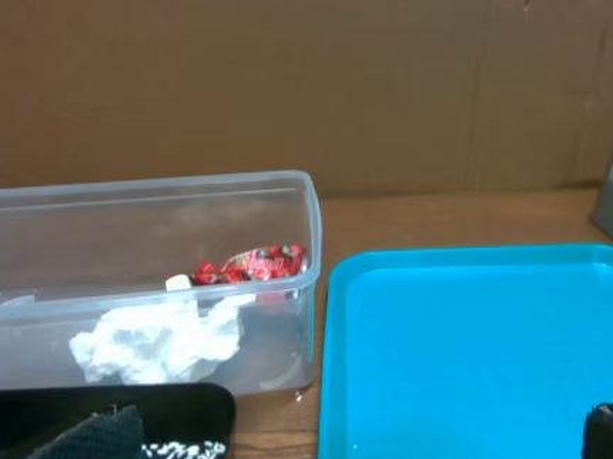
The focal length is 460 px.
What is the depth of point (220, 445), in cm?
28.4
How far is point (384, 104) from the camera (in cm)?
56.2
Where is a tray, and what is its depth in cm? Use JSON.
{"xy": [488, 339], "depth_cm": 36.5}
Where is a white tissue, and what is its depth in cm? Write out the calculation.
Position in the image: (153, 342)
Edges: (70, 347), (238, 336)
Apparent size = √((238 - 70)² + (347 - 336)²) = 168 px
Real size ≈ 9.7 cm
Distance = focal length · real size / apparent size = 460 · 9.7 / 168 = 26.6 cm
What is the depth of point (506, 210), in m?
0.581
